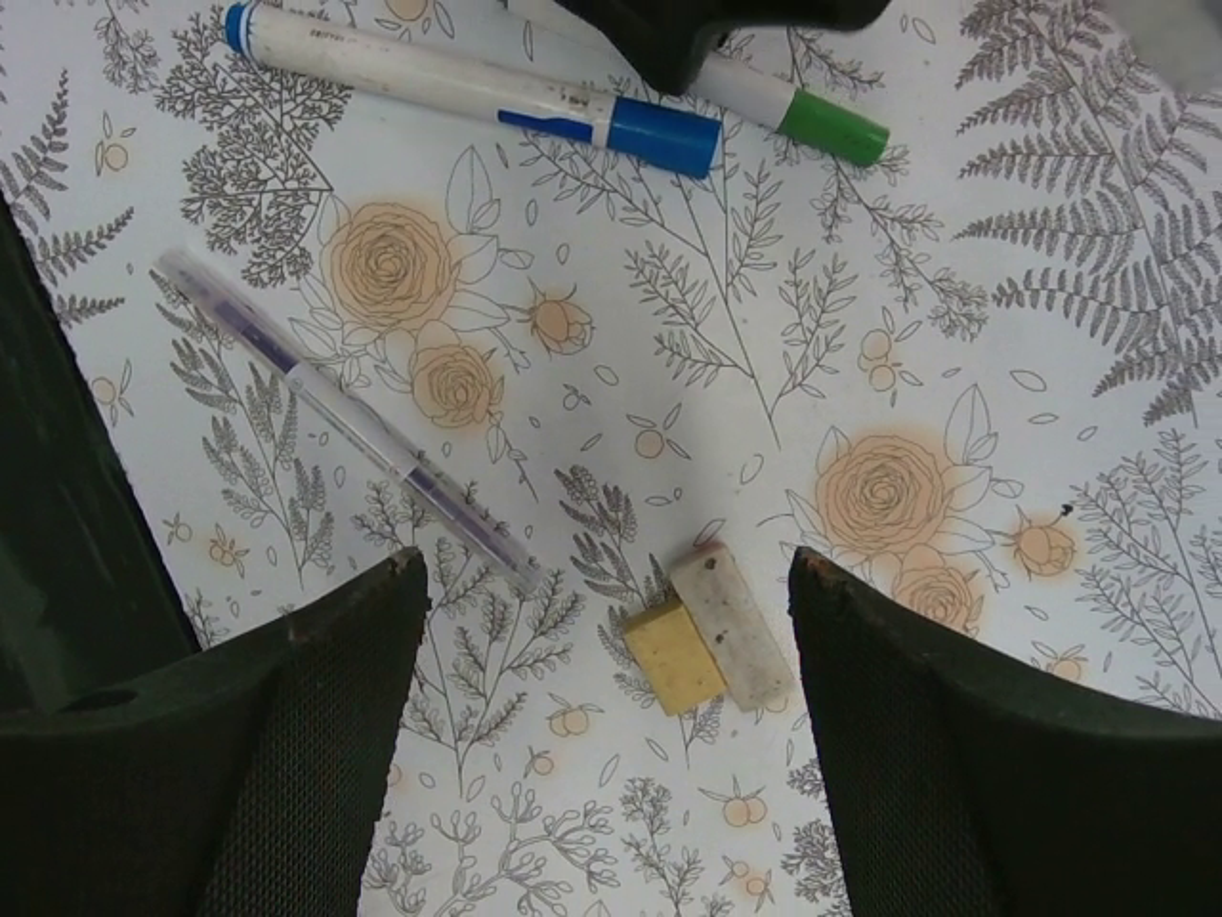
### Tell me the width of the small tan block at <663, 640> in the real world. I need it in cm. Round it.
2cm

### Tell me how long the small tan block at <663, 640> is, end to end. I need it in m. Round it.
0.03m

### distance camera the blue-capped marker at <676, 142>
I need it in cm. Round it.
21cm

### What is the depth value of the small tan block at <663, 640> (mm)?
238mm

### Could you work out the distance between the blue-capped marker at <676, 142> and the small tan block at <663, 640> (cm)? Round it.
15cm

